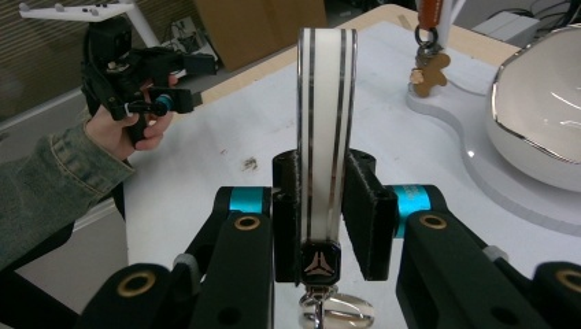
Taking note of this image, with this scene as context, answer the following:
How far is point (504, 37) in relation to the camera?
3.929 ft

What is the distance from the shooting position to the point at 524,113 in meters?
0.28

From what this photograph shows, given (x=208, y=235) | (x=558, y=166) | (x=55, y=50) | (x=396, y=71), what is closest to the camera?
(x=208, y=235)

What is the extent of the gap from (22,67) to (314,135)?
2692mm

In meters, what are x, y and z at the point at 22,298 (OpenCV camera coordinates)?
(-0.326, 0.164, 0.361)

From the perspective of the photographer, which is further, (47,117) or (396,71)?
(47,117)

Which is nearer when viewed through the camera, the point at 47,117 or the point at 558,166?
the point at 558,166

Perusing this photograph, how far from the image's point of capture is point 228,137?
0.43 metres

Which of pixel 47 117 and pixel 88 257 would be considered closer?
pixel 88 257

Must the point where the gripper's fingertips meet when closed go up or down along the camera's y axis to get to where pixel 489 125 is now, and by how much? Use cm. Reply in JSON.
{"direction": "up", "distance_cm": 3.9}

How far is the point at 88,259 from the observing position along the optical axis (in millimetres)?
1213

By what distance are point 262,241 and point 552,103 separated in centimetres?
33.5

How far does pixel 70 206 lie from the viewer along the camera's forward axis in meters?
0.35

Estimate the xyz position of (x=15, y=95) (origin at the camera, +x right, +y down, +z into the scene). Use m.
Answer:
(-1.899, -0.474, 2.048)

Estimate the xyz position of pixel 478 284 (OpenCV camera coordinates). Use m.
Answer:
(0.033, 0.021, 0.051)

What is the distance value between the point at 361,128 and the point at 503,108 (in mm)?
147

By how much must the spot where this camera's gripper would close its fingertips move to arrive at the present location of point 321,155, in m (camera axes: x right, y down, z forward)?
(0.000, -0.009, -0.023)

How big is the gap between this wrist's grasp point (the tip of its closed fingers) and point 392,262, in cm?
18.1

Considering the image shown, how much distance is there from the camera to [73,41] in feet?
6.75

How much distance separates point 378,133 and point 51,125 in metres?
2.41

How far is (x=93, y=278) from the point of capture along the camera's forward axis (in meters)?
1.15

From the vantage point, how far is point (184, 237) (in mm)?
328

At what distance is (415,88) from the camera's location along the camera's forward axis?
35.4 cm

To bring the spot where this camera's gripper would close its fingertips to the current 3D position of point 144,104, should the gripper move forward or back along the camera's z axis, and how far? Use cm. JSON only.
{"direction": "forward", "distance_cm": 16.7}

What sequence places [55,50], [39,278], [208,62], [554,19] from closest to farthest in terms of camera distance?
[208,62]
[39,278]
[554,19]
[55,50]

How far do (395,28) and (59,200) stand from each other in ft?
1.81

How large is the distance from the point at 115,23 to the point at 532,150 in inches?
15.30
